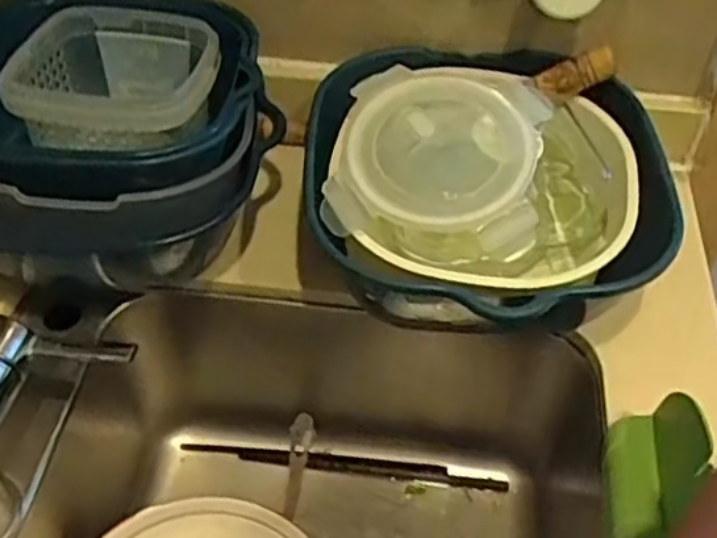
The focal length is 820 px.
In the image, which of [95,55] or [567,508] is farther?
[567,508]

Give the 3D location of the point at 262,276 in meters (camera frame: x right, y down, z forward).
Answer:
(-0.071, 0.006, 0.610)

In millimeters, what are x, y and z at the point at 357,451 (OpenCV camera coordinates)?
(-1, 161, 729)

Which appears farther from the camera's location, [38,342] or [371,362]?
[371,362]

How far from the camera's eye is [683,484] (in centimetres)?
50.2

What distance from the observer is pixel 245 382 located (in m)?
0.80

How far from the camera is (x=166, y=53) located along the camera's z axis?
609 mm

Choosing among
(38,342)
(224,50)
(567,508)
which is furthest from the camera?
(567,508)

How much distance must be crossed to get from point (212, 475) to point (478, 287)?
0.34 meters

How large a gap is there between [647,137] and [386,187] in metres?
0.22

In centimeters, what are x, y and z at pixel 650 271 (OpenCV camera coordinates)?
(17.7, 0.2, 49.1)

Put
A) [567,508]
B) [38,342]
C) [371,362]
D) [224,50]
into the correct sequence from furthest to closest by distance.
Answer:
1. [371,362]
2. [567,508]
3. [224,50]
4. [38,342]

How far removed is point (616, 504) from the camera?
50.1 cm

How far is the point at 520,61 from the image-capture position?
2.085ft

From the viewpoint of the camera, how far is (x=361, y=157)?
53.0 cm

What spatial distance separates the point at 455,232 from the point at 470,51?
22.6cm

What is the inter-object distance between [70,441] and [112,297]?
5.47 inches

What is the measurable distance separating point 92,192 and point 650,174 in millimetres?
380

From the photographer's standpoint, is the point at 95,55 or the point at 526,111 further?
the point at 95,55

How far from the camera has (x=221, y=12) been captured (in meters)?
0.58

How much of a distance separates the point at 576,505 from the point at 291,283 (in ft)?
1.04

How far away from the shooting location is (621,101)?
0.60 m

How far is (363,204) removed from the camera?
0.52 meters
